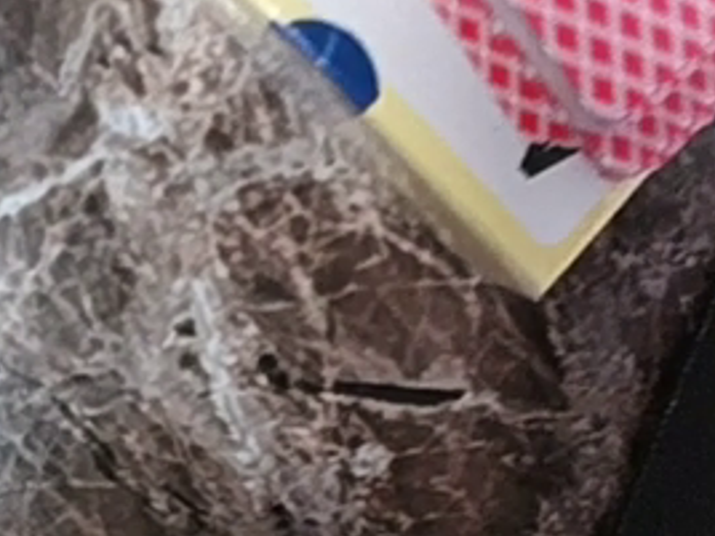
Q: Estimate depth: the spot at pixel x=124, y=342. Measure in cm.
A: 10.7 cm
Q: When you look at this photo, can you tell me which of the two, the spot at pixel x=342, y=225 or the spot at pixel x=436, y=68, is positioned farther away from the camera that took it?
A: the spot at pixel x=342, y=225
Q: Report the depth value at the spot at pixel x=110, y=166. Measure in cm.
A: 10.4 cm
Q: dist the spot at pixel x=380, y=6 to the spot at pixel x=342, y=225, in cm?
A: 3.1 cm
